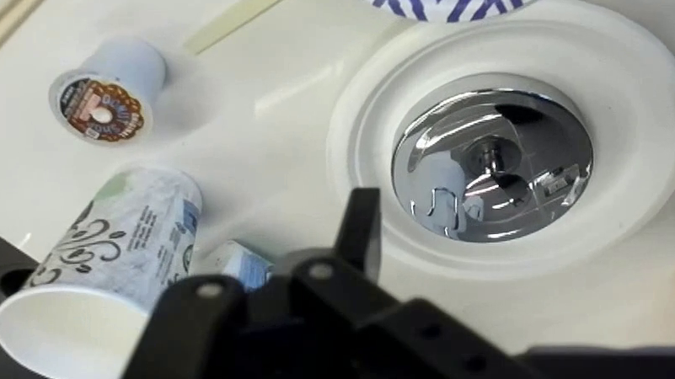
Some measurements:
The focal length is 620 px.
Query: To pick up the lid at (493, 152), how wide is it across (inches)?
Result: 4.9 in.
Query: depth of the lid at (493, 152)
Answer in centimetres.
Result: 39.3 cm.
